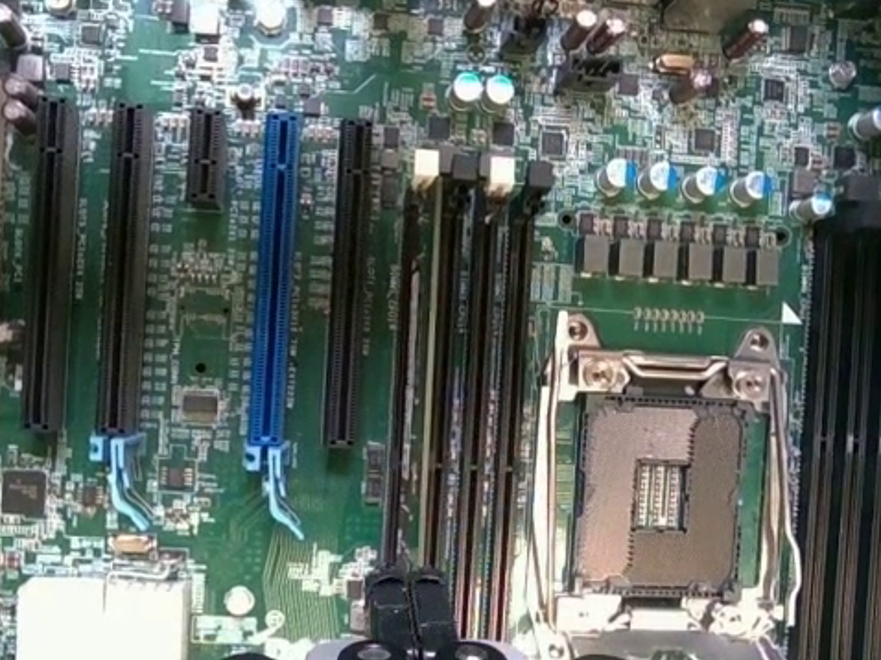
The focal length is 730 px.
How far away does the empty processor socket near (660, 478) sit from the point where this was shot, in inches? 8.4 in
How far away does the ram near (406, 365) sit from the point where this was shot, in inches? 8.1 in
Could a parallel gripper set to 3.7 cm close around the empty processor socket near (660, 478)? Nope
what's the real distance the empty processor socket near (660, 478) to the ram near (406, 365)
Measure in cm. 8.3 cm
